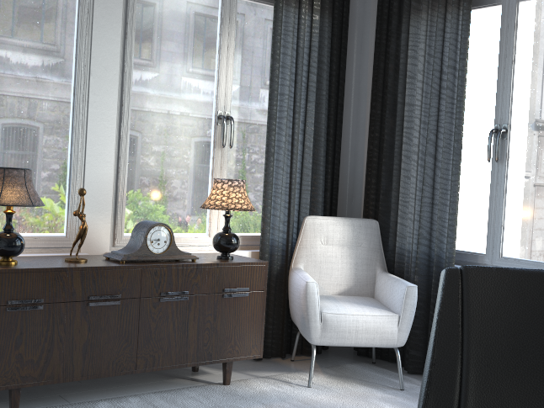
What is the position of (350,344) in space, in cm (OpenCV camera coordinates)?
(39, 70, 373)

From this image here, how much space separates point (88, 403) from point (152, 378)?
500mm

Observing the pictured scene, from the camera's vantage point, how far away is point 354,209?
4690 millimetres

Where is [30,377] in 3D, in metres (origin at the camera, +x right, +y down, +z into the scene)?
(-0.97, 0.70, 3.00)

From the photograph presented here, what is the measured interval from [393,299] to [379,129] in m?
1.07

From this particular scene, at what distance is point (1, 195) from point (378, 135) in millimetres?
2252

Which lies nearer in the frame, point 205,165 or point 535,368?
point 535,368

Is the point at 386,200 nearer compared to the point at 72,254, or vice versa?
the point at 72,254

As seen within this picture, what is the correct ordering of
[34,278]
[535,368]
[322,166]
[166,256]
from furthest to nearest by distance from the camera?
[322,166] > [166,256] > [34,278] > [535,368]

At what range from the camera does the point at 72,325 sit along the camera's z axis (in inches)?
122

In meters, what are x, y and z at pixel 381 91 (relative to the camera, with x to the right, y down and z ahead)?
(0.64, -0.66, 4.36)

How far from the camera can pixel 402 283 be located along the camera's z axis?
3823 mm

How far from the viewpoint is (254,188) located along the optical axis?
4.26m

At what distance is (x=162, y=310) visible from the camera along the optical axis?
3.35 m

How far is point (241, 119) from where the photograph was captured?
4.17m

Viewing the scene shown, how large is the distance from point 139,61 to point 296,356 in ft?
6.20

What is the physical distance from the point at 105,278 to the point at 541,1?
2522mm

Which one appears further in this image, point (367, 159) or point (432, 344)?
point (367, 159)

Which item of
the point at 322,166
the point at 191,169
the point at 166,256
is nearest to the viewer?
the point at 166,256

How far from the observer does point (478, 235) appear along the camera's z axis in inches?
158

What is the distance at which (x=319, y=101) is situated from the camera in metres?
4.30

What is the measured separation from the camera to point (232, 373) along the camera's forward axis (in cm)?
389

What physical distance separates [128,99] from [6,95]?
0.60 meters
